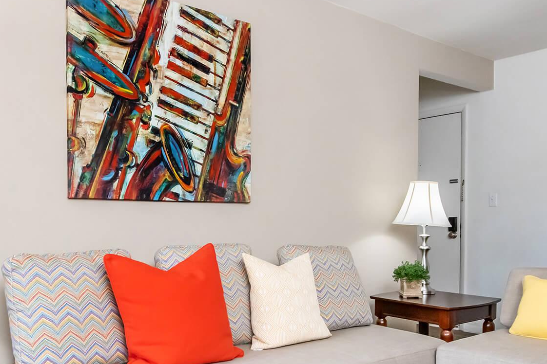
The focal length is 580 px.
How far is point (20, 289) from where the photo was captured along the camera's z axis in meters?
2.10

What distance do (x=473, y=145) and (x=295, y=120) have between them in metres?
2.27

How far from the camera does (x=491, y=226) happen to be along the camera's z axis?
483 centimetres

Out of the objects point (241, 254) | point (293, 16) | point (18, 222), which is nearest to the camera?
point (18, 222)

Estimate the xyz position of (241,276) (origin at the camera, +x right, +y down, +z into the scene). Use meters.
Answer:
(-0.15, 0.46, 2.72)

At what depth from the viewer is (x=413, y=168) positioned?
4.18m

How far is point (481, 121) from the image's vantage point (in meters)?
4.98

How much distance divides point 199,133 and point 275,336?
1095 millimetres

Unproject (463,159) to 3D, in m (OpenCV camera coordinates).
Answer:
(1.67, -0.18, 5.09)

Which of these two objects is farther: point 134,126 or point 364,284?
point 364,284

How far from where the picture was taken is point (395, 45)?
4.07m

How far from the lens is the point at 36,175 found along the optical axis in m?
2.43

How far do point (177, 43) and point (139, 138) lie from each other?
0.52m

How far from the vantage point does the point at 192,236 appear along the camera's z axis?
2.91 m

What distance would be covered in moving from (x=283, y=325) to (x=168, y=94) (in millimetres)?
1235

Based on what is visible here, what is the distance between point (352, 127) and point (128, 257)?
1871mm

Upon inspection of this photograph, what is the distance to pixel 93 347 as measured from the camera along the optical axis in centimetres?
211

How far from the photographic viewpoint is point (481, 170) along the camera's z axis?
4.95 m

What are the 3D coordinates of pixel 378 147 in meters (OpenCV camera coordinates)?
(0.71, -0.22, 3.92)

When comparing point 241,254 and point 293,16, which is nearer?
point 241,254

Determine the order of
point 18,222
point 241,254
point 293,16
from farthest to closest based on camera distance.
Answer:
point 293,16
point 241,254
point 18,222

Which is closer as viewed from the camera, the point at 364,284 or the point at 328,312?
the point at 328,312

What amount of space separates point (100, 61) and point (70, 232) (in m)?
0.77
